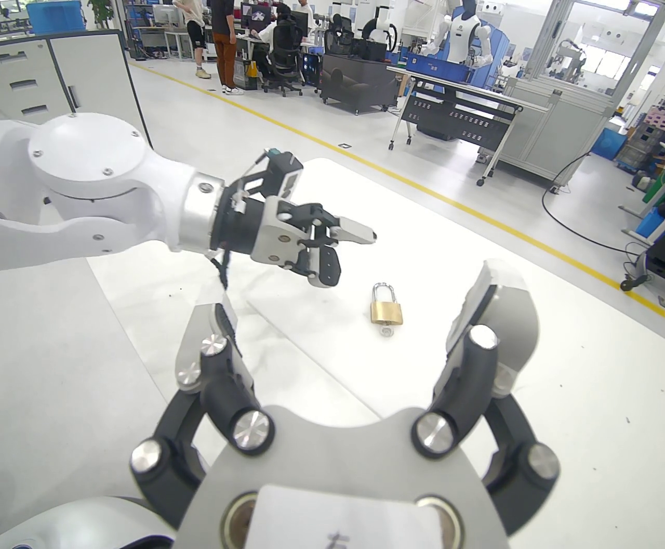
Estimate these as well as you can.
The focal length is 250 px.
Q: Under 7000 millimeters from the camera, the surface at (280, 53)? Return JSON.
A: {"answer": true}
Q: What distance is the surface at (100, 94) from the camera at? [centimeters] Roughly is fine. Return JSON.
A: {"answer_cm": 145}
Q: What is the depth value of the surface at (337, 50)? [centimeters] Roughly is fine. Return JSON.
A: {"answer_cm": 367}
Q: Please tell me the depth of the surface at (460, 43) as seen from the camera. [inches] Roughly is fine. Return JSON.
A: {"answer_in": 105}
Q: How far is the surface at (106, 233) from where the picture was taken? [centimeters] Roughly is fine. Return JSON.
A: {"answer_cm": 18}
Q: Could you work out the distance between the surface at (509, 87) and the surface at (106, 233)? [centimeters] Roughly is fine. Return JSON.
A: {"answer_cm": 330}
